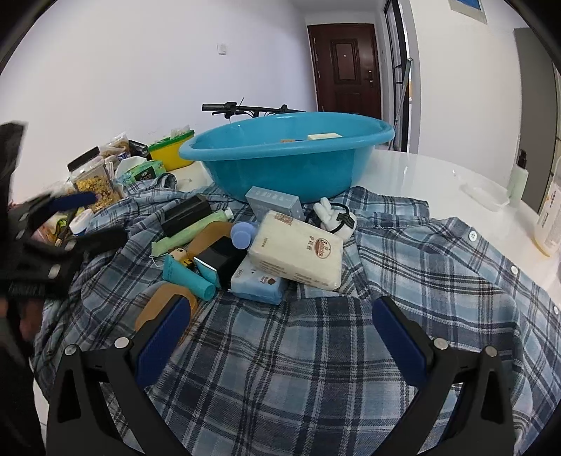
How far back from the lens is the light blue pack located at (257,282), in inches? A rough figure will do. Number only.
7
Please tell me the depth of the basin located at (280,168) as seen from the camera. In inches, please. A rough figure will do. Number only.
9
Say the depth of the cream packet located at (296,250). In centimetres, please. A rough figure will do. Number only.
17
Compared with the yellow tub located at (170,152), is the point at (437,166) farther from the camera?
no
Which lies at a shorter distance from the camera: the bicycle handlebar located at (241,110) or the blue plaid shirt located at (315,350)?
blue plaid shirt
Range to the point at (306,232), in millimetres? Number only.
187
